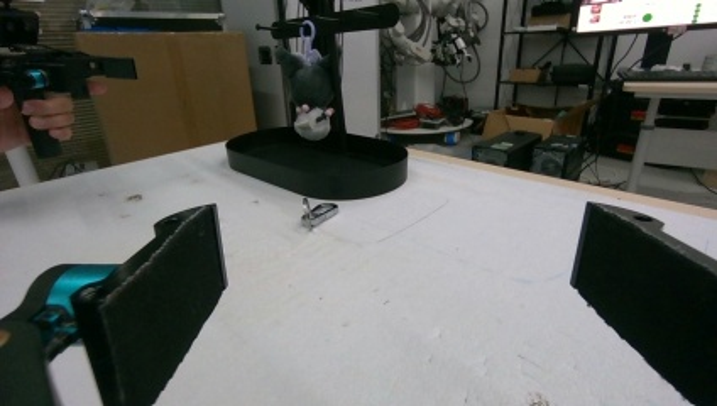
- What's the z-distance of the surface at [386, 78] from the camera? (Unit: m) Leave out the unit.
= 3.067
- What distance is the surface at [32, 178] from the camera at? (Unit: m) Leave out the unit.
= 2.158
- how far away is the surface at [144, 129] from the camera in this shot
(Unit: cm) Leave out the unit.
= 176.6
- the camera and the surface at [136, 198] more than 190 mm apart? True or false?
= true
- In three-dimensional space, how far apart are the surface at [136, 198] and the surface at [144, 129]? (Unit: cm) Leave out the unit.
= 157.6
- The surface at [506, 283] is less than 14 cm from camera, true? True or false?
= false
